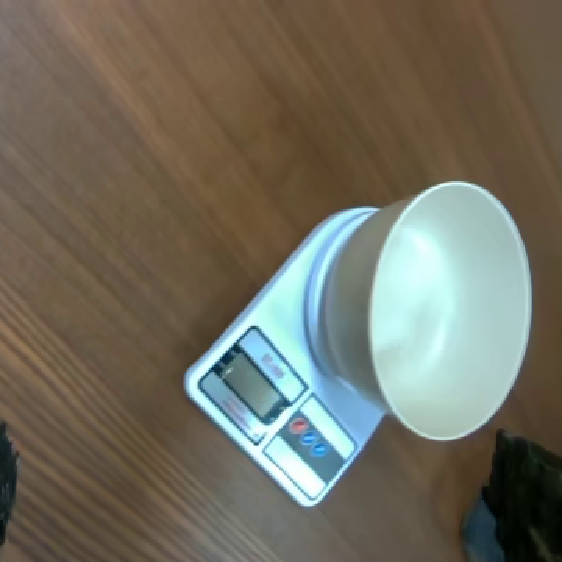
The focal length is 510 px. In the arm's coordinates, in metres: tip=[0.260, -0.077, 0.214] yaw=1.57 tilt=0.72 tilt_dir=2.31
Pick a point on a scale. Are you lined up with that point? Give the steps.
Scale: pixel (288, 411)
Spot straight below the gripper: (38, 339)
Error right in the image ~ 0.162 m
Error up in the image ~ -0.056 m
Image right, in the arm's axes = (cos(yaw), sin(yaw)) = (cos(1.57), sin(1.57)) = (0.001, 1.000)
Image up, in the arm's axes = (-sin(yaw), cos(yaw)) = (-1.000, 0.001)
Move = error right * image right + error up * image up = 0.162 * (0.001, 1.000) + (-0.056) * (-1.000, 0.001) = (0.056, 0.162) m
Goal = tip + move = (0.260, -0.077) + (0.056, 0.162) = (0.316, 0.085) m
Length of the move = sqrt(0.056**2 + 0.162**2) = 0.171 m
Lined up (within 0.02 m)? 0.171 >= 0.02, so no
